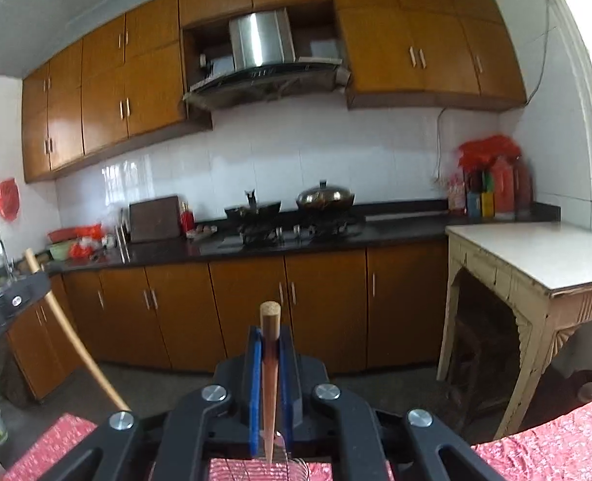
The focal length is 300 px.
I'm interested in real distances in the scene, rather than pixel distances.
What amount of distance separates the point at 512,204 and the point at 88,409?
2.579 metres

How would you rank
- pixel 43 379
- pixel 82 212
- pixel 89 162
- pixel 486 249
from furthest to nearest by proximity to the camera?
pixel 82 212
pixel 89 162
pixel 43 379
pixel 486 249

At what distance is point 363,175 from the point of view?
175.8 centimetres

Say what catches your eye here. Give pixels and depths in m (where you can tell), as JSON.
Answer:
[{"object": "cloth", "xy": [563, 474]}, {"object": "cream side table", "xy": [553, 266]}, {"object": "kitchen counter", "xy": [400, 230], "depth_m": 1.392}]

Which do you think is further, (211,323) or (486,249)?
(211,323)

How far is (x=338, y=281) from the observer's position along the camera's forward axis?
1.332 metres

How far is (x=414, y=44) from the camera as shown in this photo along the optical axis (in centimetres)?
123.2

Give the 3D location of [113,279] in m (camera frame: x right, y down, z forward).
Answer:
(-1.019, 0.207, 1.442)

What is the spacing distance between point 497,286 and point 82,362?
232.5 centimetres

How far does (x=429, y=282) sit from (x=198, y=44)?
1912 mm

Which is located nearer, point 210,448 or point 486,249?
point 210,448

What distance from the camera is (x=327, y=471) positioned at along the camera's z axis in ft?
1.177

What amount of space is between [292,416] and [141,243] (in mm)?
2073

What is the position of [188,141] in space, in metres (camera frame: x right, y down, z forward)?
(-0.697, -0.666, 1.814)

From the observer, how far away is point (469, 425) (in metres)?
0.941

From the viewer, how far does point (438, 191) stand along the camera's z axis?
1.728 m

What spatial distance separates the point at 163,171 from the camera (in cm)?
187.1

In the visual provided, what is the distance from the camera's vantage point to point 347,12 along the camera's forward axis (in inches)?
48.37
